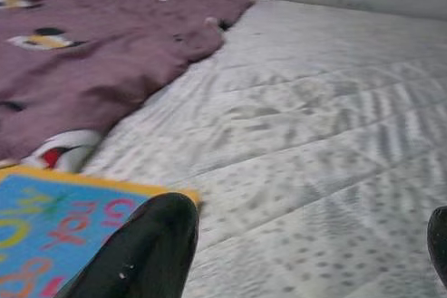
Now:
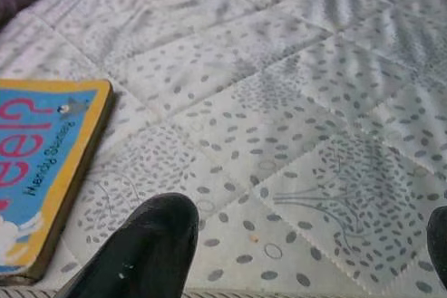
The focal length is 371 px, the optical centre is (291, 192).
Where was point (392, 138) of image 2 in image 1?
hidden
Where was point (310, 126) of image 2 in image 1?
[372, 256]
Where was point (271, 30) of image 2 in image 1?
[333, 160]
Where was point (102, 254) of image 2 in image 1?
on the gripper
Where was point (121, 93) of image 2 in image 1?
[204, 203]
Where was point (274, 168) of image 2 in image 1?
[341, 294]
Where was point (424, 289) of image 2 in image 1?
out of view
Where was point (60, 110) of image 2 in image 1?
hidden
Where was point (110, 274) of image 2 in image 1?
on the gripper
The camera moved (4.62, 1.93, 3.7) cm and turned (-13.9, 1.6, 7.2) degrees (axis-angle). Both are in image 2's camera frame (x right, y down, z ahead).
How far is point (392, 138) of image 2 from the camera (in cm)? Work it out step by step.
Same point in image 1: hidden, so can't triangulate
Depth ≈ 27.1 cm
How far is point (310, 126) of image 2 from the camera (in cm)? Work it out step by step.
Same point in image 1: (372, 256)
Lens distortion: small
Without the rotation = (372, 256) rotated by (13.9, -1.6, -7.2) degrees = (362, 156)
Disparity in x = 362 - 310 = 52 px
Pixels from centre = 362 - 291 = 71 px
Depth = (focal length × move right - pixels from centre × move ahead) / disparity = (371 × 4.62 - 71 × 3.7) / 52 = (1714.02 - 262.7) / 52 = 1451.32 / 52 = 27.9 cm
